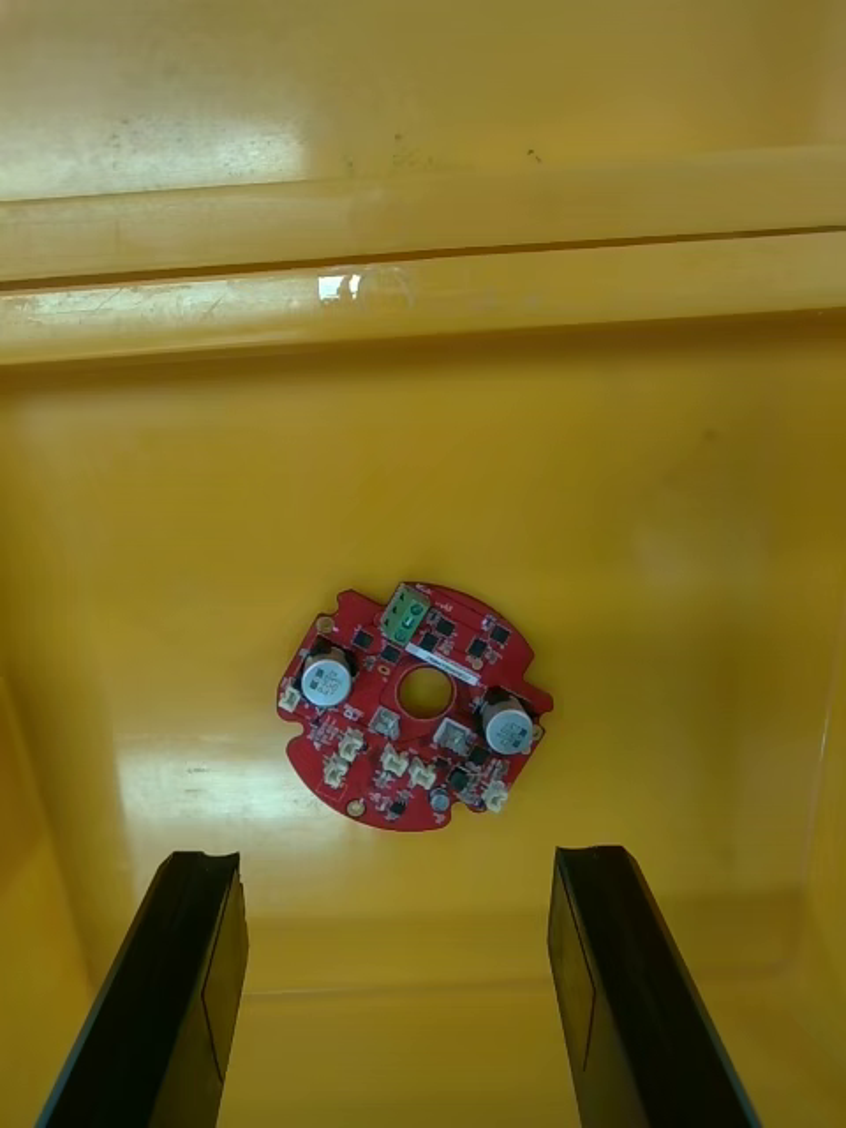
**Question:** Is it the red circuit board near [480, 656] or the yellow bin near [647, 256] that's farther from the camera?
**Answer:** the red circuit board

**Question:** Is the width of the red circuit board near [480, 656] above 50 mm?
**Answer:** yes

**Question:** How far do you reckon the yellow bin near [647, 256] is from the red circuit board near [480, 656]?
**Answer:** 138 mm

